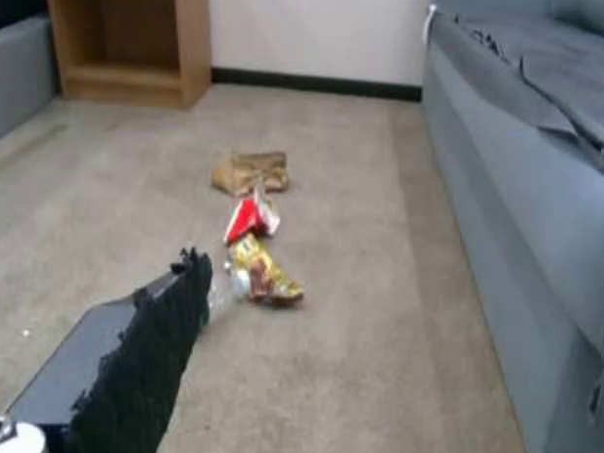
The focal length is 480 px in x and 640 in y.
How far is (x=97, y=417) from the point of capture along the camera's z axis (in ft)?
0.230

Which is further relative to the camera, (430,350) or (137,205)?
(137,205)

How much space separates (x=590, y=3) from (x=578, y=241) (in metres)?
1.051

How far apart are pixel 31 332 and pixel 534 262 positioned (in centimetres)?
72.3

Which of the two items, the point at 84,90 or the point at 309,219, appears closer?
the point at 309,219

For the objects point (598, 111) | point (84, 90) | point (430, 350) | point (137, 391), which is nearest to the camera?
point (137, 391)

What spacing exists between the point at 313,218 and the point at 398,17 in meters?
0.977

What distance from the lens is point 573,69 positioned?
0.739 m

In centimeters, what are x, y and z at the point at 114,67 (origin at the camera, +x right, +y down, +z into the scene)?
(-63.3, -40.6, 177.2)

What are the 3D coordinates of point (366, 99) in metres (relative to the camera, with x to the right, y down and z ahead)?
(0.258, -0.369, 1.875)

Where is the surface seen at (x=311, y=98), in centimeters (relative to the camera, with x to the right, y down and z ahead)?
(4.5, -35.8, 183.5)

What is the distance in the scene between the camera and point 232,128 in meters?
1.536

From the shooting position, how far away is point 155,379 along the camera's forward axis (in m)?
0.086

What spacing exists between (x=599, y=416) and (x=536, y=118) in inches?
11.32

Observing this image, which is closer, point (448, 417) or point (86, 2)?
point (448, 417)

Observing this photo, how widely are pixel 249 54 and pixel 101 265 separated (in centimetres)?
114.0

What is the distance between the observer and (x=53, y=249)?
0.949m

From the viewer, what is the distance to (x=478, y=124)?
2.748 ft

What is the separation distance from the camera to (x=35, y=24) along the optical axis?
157.4 centimetres

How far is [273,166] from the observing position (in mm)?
1186

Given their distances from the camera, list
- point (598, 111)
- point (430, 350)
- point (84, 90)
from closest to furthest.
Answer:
point (598, 111), point (430, 350), point (84, 90)

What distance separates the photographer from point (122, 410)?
7.6cm

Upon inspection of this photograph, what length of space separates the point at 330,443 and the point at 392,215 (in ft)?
1.899
